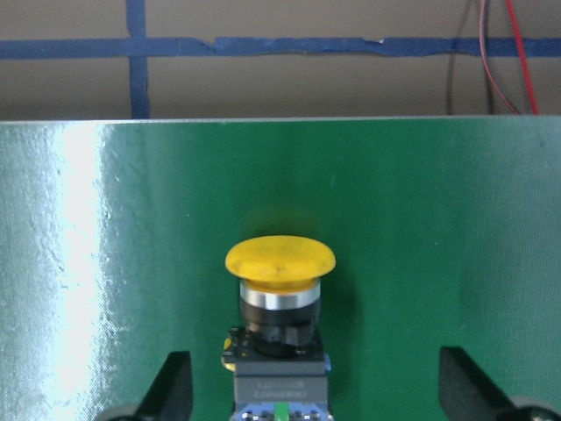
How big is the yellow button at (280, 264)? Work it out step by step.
Actual size ≈ 4.1 cm
Endpoints: (225, 264), (335, 264)
Apparent size = 335 − 225 = 110 px
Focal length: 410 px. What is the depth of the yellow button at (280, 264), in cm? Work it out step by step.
Depth = focal length × actual size ÷ apparent size = 410 × 4.1 ÷ 110 = 15.3 cm
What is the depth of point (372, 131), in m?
0.16
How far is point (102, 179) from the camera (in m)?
0.16
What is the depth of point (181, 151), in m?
0.16
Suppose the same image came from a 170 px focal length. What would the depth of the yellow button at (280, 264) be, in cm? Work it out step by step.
Depth = focal length × actual size ÷ apparent size = 170 × 4.1 ÷ 110 = 6.3 cm
